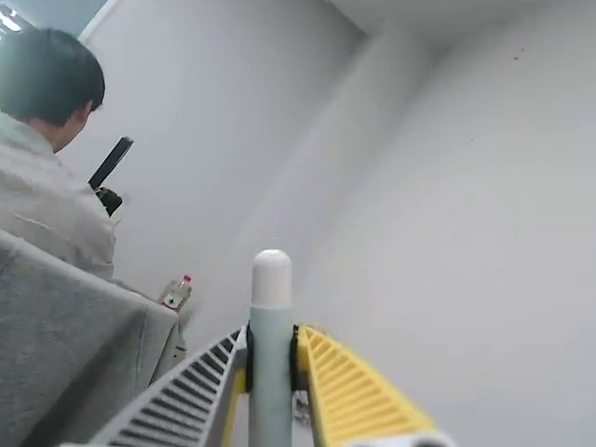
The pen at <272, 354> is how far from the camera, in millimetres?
Maybe 125 millimetres.
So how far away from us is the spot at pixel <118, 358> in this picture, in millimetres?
The camera is 598 millimetres from the spot at pixel <118, 358>.
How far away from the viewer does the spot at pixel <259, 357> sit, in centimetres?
Estimated at 13 centimetres.
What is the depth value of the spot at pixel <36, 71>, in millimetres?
Around 664 millimetres.
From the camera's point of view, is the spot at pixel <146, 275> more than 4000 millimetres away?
No
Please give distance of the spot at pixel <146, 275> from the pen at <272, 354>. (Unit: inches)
Close to 70 inches.
